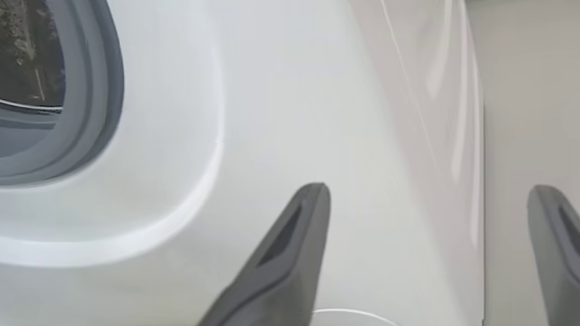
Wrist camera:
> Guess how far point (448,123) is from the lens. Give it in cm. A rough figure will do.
37 centimetres
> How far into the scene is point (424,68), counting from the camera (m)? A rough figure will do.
0.31 metres
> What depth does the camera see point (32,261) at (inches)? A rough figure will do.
18 inches
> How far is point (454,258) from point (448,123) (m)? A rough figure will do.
0.10 metres
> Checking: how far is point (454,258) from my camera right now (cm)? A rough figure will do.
35 centimetres
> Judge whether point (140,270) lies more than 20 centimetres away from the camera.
yep
